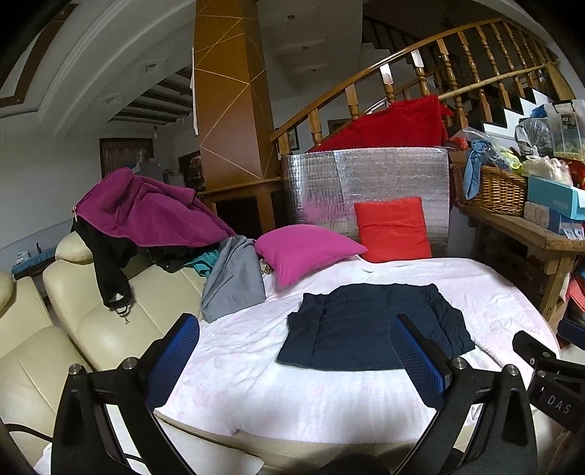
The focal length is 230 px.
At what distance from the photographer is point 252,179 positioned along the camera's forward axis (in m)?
1.13

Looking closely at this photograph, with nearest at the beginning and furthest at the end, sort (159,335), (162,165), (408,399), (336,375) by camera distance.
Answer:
(408,399) < (336,375) < (159,335) < (162,165)

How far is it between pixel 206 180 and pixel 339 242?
0.83 m

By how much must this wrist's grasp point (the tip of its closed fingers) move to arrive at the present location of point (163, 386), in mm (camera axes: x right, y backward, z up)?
(-54, 60, -22)

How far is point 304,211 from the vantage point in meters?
1.34

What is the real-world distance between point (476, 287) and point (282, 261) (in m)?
0.77

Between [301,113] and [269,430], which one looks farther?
[301,113]

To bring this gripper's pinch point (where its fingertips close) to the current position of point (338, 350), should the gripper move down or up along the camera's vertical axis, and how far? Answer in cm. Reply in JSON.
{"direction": "down", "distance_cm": 18.7}

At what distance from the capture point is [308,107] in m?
1.15

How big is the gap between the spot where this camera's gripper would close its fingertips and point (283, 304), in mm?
700

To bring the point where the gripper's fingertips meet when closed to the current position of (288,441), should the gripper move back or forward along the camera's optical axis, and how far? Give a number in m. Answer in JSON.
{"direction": "forward", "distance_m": 0.195}

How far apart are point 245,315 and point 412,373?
2.419 ft

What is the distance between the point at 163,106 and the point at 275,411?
469.8 cm

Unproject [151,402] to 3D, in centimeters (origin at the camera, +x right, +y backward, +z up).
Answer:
(-5.4, -5.9, -5.8)

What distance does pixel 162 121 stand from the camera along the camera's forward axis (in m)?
3.59

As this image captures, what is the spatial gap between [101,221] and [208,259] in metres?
0.45

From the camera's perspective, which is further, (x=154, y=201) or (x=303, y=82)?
(x=303, y=82)

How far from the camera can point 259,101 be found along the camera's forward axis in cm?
108.3

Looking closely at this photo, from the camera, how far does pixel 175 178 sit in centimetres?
449.9

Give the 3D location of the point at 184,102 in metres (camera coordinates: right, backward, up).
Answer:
(-1.996, -3.151, 2.768)

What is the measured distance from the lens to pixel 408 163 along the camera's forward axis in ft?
3.53

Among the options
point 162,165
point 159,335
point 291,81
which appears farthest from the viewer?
point 162,165

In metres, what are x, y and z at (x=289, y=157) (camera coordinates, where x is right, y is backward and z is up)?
(-0.014, -1.230, 0.547)

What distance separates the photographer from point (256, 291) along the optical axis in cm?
85.9

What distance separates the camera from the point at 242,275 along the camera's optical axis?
2.905 ft

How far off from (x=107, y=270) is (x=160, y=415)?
0.42 meters

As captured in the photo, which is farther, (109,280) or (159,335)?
(159,335)
